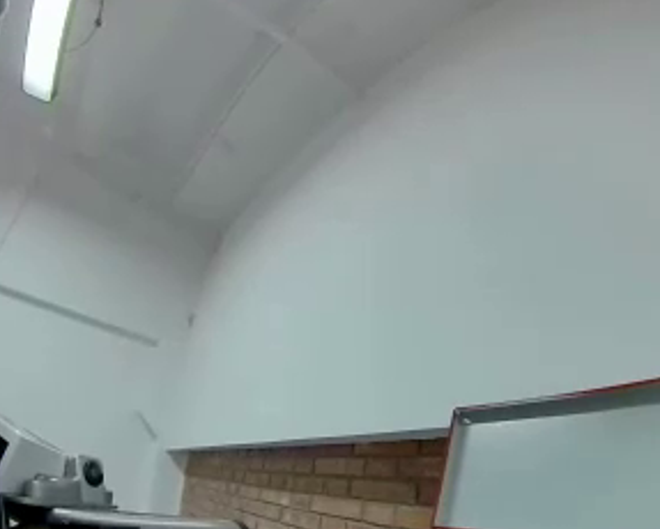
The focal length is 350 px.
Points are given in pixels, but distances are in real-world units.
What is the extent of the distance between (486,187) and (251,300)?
3.922ft

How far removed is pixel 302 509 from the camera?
936 millimetres

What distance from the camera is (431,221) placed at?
83.0cm

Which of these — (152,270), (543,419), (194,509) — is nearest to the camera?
(543,419)

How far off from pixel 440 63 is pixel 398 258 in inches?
36.12

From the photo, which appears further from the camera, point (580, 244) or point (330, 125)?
point (330, 125)

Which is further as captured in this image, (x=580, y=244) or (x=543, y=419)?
(x=580, y=244)

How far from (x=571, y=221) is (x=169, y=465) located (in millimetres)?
2601

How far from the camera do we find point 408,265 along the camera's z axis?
81.8 centimetres

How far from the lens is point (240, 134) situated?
2.316m

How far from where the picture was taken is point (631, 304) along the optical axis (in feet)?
1.194

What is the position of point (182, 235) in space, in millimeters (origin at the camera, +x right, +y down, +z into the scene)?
(-1187, -266, 2973)

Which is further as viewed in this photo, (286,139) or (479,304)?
(286,139)

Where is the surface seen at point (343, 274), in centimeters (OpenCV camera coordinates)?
(3.9, 2.9, 104.6)

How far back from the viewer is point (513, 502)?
0.325 m

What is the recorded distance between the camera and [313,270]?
4.056ft

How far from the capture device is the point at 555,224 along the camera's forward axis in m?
0.539

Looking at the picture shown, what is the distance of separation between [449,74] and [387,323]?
36.92 inches

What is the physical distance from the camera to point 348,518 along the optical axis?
762 millimetres

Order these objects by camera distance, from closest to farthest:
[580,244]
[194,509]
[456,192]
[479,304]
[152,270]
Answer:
[580,244]
[479,304]
[456,192]
[194,509]
[152,270]

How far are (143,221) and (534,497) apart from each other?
3.144 m

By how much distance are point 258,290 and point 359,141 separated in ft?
2.500

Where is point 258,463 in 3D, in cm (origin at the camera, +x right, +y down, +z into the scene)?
(-32.8, 77.1, 128.0)
